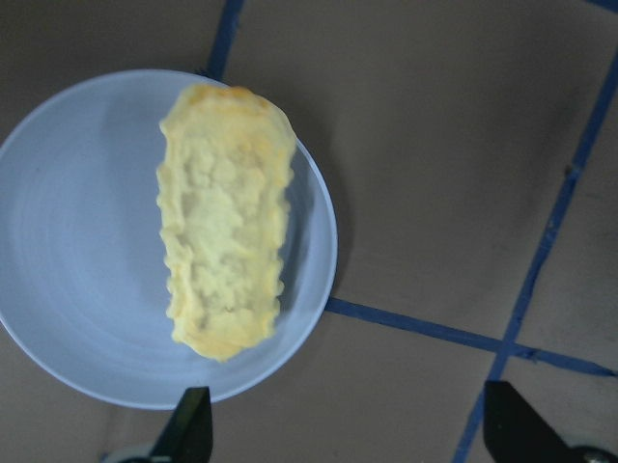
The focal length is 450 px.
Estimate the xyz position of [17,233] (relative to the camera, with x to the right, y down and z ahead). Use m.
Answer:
(-0.171, 0.001, 0.260)

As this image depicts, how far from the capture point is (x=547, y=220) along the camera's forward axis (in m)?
0.303

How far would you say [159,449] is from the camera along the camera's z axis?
4.36 inches

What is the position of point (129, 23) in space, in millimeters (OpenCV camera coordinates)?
(-104, -120, 257)

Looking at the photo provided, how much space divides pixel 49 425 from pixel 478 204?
0.322 metres

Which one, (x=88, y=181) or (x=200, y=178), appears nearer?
(x=200, y=178)

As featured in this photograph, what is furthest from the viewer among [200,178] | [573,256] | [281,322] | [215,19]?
[573,256]

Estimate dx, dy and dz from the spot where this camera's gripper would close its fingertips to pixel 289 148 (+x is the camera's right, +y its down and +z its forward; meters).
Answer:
(-0.023, -0.100, 0.067)

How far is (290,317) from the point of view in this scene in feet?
0.944

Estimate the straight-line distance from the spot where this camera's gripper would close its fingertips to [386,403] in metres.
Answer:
0.175

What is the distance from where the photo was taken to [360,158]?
0.284 metres

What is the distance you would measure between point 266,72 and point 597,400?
335 mm

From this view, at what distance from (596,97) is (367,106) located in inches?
5.96

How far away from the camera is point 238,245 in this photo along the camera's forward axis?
0.233m

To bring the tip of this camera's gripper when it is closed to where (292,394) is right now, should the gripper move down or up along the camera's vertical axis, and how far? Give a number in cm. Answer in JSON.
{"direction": "down", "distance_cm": 5.5}

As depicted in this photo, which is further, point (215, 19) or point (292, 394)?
point (292, 394)

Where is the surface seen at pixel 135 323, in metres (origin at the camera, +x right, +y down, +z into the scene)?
(-0.112, 0.059, 0.288)

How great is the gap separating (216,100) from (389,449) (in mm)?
267

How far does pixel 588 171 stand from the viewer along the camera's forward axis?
299mm

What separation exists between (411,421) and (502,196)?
0.559 feet

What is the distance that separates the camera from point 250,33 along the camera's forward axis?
264mm

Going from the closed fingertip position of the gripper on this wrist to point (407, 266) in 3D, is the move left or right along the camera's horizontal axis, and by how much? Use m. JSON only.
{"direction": "right", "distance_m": 0.052}

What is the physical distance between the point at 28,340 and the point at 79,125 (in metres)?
0.129

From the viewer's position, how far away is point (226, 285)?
23.9cm

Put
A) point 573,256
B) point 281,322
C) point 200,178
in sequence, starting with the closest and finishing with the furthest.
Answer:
point 200,178 → point 281,322 → point 573,256

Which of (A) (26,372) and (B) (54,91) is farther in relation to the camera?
(A) (26,372)

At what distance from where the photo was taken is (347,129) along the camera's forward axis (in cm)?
28.0
